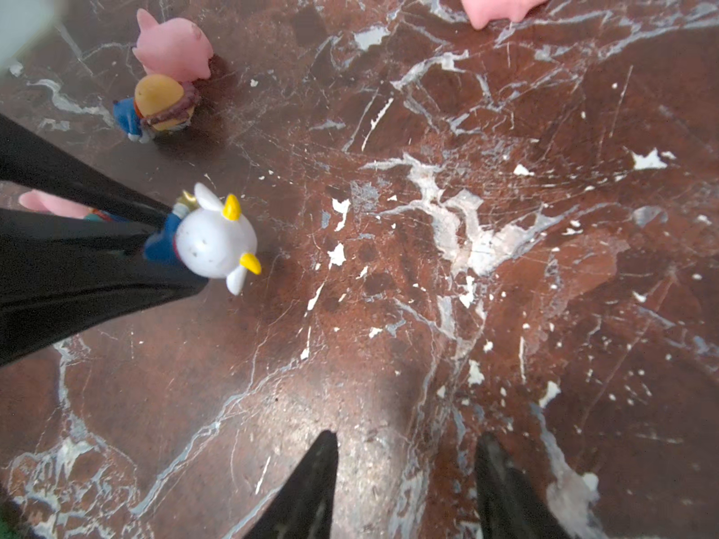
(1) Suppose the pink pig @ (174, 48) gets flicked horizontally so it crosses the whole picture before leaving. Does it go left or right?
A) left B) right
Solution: B
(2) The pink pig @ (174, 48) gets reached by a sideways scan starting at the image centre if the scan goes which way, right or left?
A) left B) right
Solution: A
